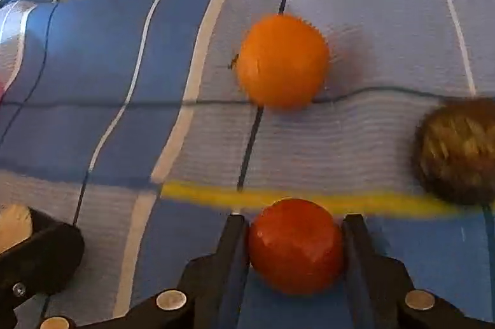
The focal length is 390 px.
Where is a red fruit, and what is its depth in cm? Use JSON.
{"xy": [296, 247], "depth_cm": 10.2}
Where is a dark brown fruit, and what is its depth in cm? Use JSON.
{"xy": [474, 152], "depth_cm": 11.5}
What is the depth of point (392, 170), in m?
0.14
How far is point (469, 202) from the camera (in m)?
0.12
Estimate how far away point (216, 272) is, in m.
0.09
